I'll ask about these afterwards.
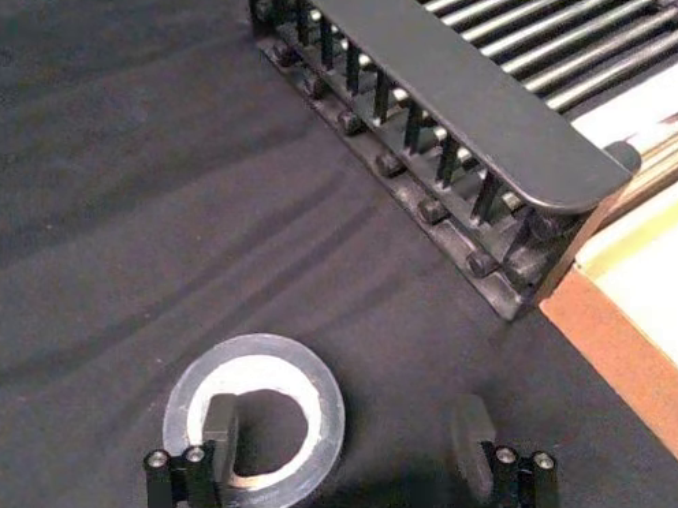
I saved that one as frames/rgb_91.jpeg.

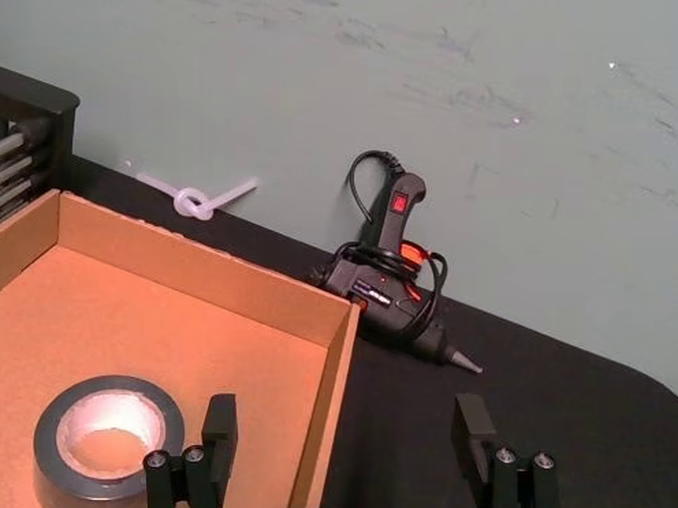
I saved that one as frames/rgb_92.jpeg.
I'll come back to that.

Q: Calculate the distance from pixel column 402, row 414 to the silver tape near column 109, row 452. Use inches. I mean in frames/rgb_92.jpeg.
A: 6.4
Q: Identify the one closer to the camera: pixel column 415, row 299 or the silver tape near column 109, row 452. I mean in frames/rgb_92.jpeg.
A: silver tape near column 109, row 452
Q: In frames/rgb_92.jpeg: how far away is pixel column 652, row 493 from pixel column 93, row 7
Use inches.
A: 19.3
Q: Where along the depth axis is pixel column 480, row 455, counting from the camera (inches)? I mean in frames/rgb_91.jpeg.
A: 6.2
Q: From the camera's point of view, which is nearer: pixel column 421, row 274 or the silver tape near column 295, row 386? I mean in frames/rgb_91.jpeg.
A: silver tape near column 295, row 386
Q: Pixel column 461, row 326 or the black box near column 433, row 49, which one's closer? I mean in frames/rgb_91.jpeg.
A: black box near column 433, row 49
